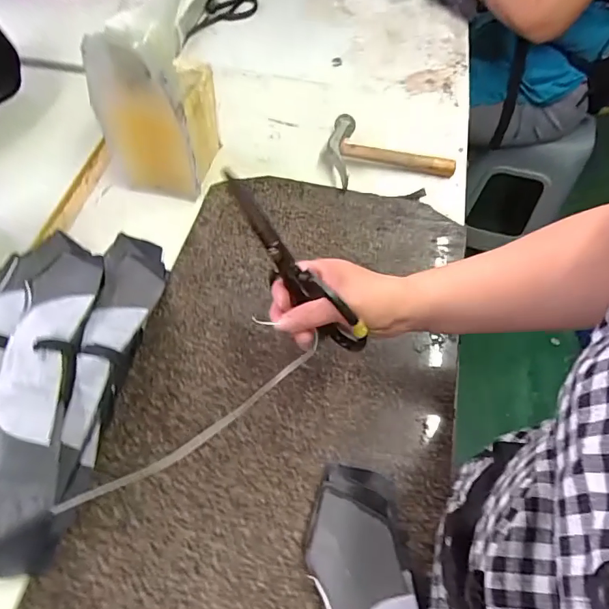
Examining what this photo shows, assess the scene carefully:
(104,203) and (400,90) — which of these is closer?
(104,203)

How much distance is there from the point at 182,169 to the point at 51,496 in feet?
1.419

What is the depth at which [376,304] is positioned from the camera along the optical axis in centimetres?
37.4

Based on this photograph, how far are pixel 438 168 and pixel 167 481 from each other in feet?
1.763

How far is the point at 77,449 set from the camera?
1.284 ft

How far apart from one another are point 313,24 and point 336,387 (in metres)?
0.786

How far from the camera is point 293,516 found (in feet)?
1.312

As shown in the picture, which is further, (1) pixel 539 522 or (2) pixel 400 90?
(2) pixel 400 90

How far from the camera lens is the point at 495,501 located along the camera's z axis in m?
0.279

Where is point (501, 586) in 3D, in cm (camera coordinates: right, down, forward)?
(10.1, 14.4, 22.2)

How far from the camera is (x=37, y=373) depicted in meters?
0.390

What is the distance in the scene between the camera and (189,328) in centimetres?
49.9

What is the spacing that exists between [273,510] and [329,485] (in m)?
0.056

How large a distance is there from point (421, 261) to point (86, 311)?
38.1 centimetres

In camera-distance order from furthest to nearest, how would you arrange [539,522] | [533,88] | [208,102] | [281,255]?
[533,88]
[208,102]
[281,255]
[539,522]

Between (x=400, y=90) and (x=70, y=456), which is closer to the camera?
(x=70, y=456)

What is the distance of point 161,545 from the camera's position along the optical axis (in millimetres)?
387

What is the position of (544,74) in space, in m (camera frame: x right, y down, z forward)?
(0.539, -0.515, 1.006)

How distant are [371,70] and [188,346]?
67.4cm

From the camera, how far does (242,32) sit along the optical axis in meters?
0.945

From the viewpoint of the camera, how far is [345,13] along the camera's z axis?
3.167 feet

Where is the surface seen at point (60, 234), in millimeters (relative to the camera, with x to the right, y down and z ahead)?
(-291, -83, 547)

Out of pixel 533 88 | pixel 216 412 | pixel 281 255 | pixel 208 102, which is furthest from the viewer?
pixel 533 88
